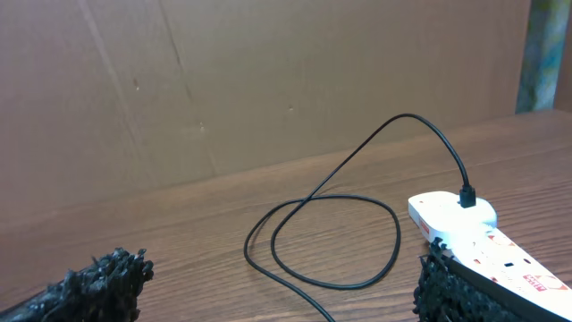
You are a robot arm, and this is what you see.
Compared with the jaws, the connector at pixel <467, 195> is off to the right.
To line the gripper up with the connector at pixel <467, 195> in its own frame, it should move 18.6 cm to the right and 8.3 cm down.
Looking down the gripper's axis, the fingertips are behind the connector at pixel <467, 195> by 18.1 cm.
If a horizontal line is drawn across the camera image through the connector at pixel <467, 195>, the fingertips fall below it.
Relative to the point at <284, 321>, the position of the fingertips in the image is higher.
